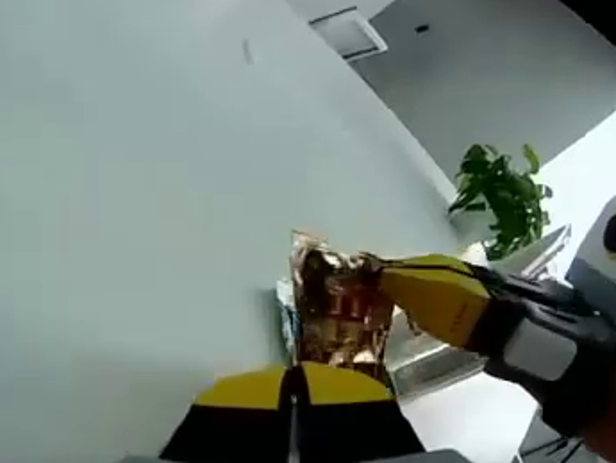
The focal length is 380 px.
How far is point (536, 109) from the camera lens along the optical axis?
2363 millimetres

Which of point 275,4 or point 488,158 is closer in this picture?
point 275,4

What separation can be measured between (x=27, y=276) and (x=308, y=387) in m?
0.114

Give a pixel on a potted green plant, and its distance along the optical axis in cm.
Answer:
(502,192), 95.5 cm

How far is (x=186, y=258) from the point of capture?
0.649 feet

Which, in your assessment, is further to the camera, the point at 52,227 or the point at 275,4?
the point at 275,4

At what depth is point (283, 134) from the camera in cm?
39.1

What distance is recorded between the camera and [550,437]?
5.786 feet

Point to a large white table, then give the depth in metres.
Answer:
(22, 124), 0.142 metres

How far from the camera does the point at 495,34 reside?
2.632 meters

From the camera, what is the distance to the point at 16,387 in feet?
0.311

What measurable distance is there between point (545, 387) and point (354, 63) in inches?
146.08

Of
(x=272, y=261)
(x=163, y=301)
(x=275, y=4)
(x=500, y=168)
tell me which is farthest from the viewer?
(x=500, y=168)

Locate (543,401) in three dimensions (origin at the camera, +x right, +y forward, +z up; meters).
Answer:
(0.117, 0.145, -0.086)

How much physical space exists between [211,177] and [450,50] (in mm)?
3287

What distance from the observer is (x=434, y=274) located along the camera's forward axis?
0.155m

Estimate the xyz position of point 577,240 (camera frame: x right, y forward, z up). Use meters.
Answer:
(1.823, 2.068, -0.111)

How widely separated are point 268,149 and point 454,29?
3.328m

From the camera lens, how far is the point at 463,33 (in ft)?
9.204
